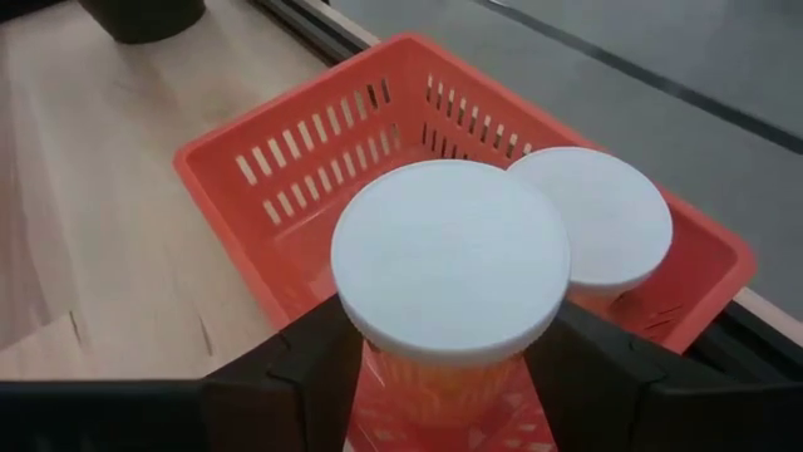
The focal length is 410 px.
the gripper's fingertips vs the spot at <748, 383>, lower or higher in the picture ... higher
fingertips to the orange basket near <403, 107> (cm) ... 11.4
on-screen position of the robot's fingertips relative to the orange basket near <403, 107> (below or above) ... below
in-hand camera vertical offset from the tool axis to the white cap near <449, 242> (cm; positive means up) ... +2.8
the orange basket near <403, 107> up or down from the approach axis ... up
